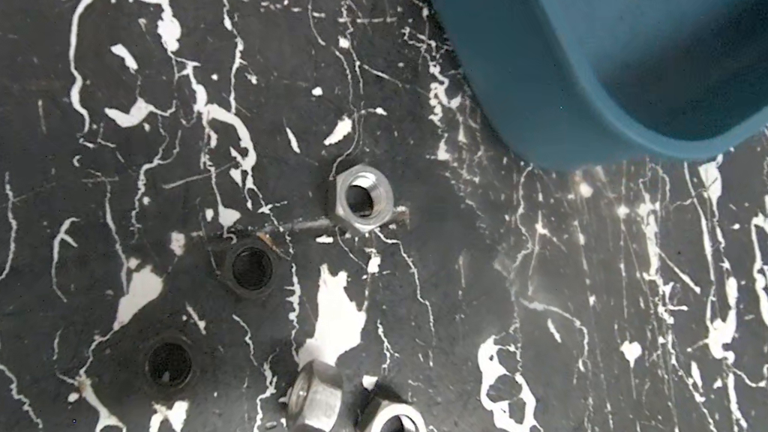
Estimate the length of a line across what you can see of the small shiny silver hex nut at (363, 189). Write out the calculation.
Real span ≈ 2.5 cm
Edges: (363, 164), (363, 234)
Span in pixels = 234 − 164 = 70 px
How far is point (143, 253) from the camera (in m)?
0.182
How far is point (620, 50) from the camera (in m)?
0.245
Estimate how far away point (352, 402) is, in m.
0.197
